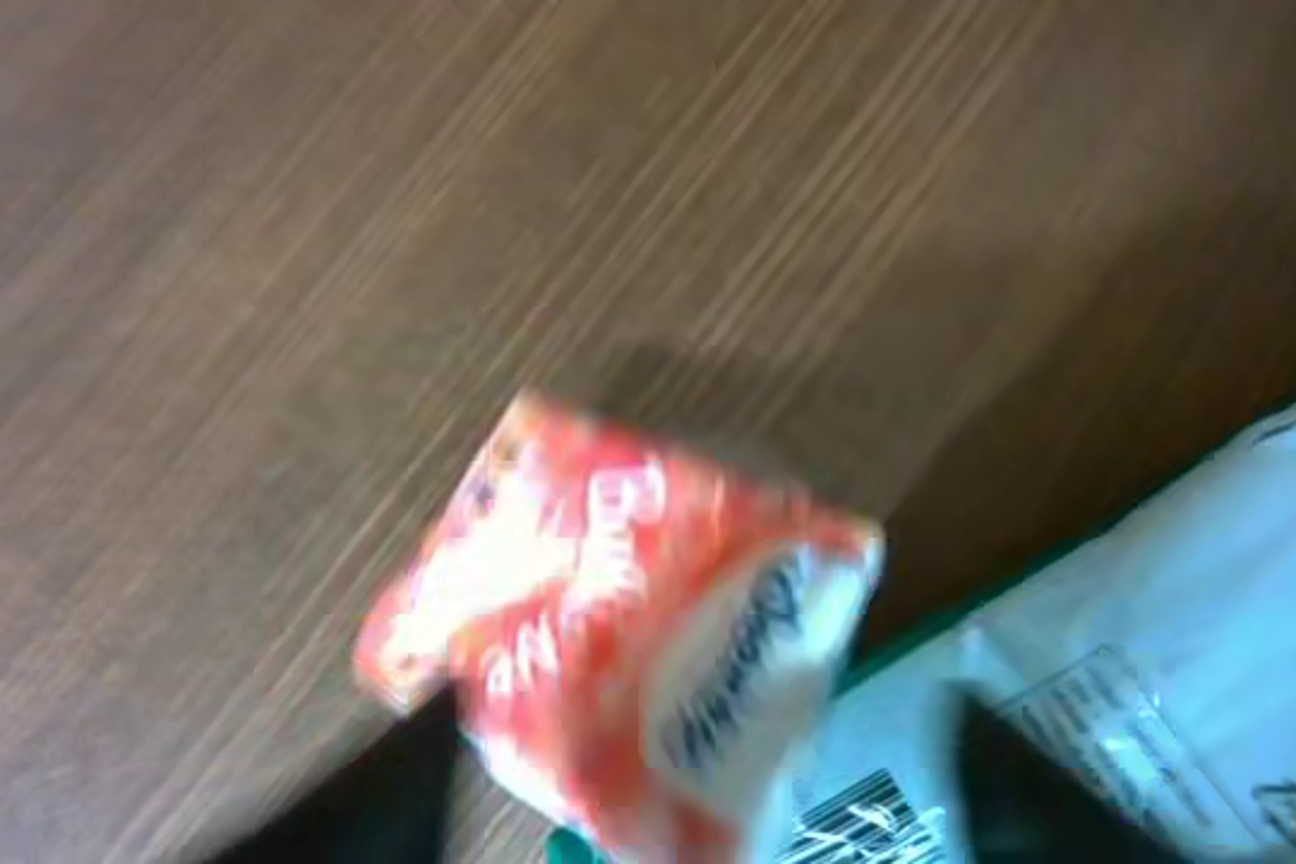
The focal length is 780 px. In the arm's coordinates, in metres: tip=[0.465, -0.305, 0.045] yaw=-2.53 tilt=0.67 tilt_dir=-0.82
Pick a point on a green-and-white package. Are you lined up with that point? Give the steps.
Green-and-white package: pixel (1218, 577)
Spot straight below the gripper: (739, 682)
Error right in the image: about 0.074 m
Error up in the image: about 0.018 m
Image right, in the arm's axes = (cos(yaw), sin(yaw)) = (cos(-2.53), sin(-2.53)) = (-0.819, -0.574)
Image up, in the arm's axes = (-sin(yaw), cos(yaw)) = (0.574, -0.819)
Move = error right * image right + error up * image up = 0.074 * (-0.819, -0.574) + 0.018 * (0.574, -0.819) = (-0.050, -0.057) m
Target = tip + move = (0.465, -0.305) + (-0.050, -0.057) = (0.415, -0.362) m
Distance to move = sqrt((-0.050)^2 + (-0.057)^2) = 0.076 m
Lined up (within 0.02 m)? 0.076 >= 0.02, so no
